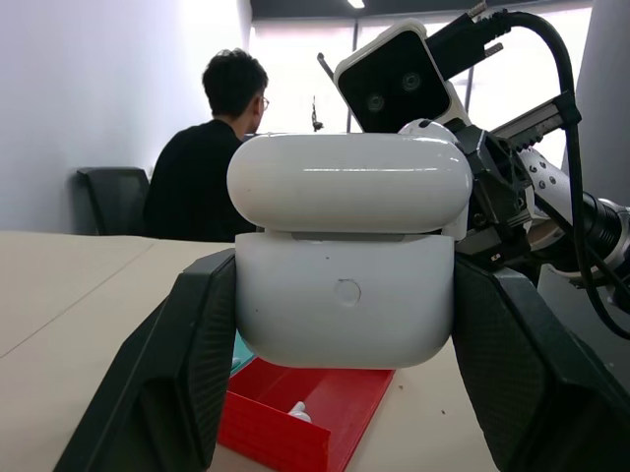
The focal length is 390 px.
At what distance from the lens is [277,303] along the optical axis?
0.282ft

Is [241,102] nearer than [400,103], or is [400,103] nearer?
[400,103]

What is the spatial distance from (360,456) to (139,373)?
0.833 feet

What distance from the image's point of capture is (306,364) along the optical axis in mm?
88

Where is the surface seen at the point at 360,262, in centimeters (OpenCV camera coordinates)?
(1.1, 0.5, 8.7)

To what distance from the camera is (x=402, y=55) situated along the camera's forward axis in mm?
172

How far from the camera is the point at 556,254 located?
279 millimetres

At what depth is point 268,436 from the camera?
0.235 m

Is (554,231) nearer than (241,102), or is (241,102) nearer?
(554,231)

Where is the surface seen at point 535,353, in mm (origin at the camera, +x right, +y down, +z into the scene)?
(36, 18, 61)

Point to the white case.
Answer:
[346,258]

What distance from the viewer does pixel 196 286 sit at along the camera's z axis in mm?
75

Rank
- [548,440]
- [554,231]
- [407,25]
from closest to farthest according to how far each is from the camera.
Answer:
[548,440] → [407,25] → [554,231]

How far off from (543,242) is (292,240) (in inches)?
9.94

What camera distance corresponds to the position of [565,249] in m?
0.275

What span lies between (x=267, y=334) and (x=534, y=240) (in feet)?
0.839

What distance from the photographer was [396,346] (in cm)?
8.4

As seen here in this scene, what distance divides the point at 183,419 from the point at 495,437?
0.056m
